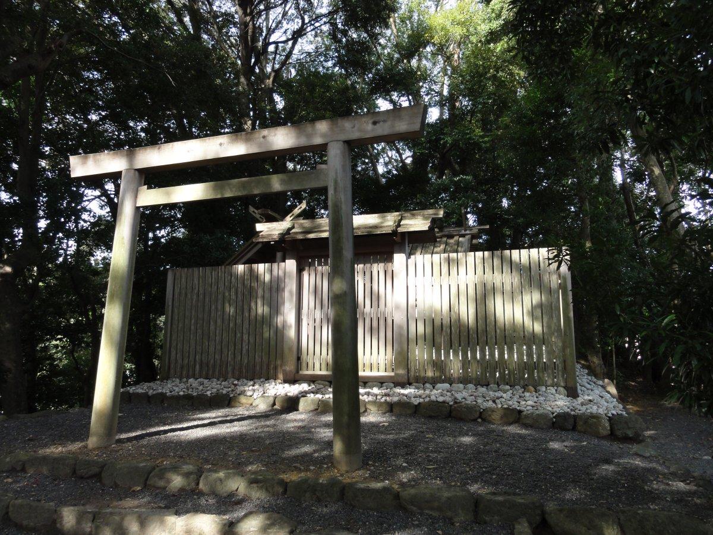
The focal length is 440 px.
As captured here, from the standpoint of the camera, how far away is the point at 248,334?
702 centimetres

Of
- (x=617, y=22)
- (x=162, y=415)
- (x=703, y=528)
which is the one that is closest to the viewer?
(x=703, y=528)

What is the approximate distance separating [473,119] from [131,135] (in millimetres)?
10904

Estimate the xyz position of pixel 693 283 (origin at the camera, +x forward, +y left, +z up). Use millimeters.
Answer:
(2223, -1698, -79)

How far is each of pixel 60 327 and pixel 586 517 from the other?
38.3ft

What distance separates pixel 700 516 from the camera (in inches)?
102

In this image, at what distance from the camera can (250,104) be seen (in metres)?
13.1

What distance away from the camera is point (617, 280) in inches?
107

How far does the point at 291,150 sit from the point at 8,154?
8.26 metres

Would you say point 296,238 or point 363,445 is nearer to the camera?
point 363,445

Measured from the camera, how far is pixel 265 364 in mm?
6836

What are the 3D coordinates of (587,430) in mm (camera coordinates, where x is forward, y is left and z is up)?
(4465, -2345, -1653)

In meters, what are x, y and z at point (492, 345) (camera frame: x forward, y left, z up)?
(5.73, -1.76, -1.02)

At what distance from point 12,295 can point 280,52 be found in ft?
37.6

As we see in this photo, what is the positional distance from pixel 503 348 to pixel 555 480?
263 centimetres

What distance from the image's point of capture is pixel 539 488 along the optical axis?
2.98 m

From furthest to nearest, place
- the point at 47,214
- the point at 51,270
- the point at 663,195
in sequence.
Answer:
the point at 51,270 > the point at 47,214 > the point at 663,195

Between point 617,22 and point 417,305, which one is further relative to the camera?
point 417,305

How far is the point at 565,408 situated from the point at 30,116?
11.7m

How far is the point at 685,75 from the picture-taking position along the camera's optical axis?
2.24 metres

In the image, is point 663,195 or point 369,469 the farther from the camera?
point 663,195

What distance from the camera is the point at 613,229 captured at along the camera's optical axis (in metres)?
9.83

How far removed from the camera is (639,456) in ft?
12.7
